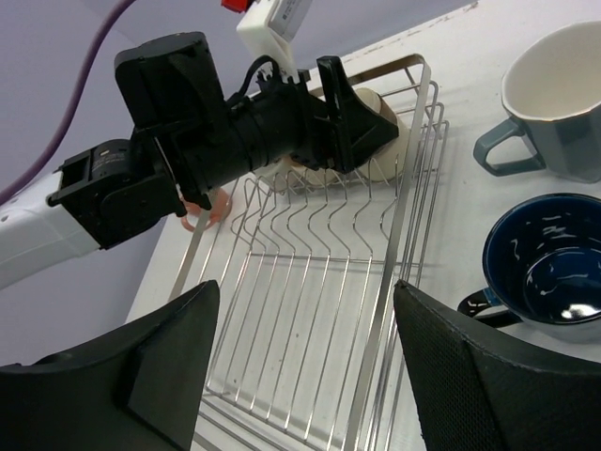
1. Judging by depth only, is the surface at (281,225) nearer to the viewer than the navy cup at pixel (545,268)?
no
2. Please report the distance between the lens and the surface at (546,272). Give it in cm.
30.3 centimeters
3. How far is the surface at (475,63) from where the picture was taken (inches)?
17.6 inches
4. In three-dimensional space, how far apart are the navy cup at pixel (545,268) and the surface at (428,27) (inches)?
15.6 inches
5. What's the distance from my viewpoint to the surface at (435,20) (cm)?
52.7 centimeters
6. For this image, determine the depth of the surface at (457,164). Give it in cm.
40.7 centimeters
